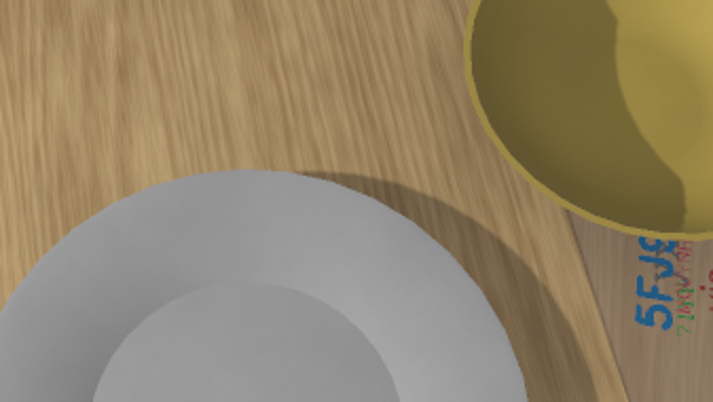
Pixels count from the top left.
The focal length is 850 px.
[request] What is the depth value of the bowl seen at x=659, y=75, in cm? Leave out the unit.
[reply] 41.3
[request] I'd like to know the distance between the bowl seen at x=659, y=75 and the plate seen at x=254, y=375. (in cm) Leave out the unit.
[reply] 23.0
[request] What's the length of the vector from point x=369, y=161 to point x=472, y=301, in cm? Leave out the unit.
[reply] 8.0
